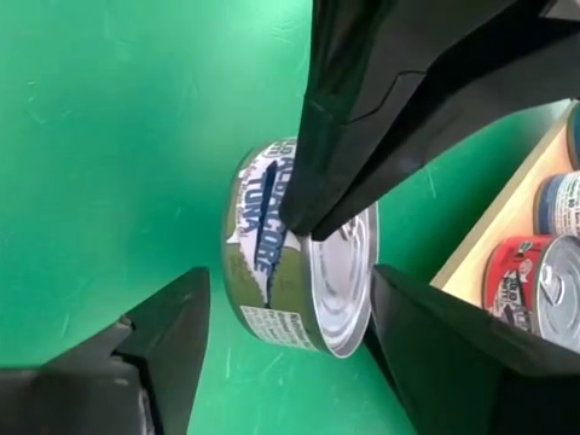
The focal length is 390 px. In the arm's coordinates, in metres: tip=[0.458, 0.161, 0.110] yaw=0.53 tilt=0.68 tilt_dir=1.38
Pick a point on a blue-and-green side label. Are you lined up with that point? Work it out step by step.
Blue-and-green side label: pixel (265, 242)
Going straight down, the gripper lands at: (280, 283)
Error right in the picture ~ -0.003 m
Error up in the picture ~ 0.012 m
Picture right, in the arm's axes = (cos(yaw), sin(yaw)) = (cos(0.53), sin(0.53)) = (0.863, 0.506)
Picture up, in the arm's axes = (-sin(yaw), cos(yaw)) = (-0.506, 0.863)
Move = error right * picture right + error up * picture up = -0.003 * (0.863, 0.506) + 0.012 * (-0.506, 0.863) = (-0.009, 0.009) m
New position = tip + move = (0.458, 0.161) + (-0.009, 0.009) = (0.449, 0.170) m
Length of the move = sqrt((-0.009)**2 + 0.009**2) = 0.013 m
Lined up (within 0.02 m)? 0.013 < 0.02, so yes
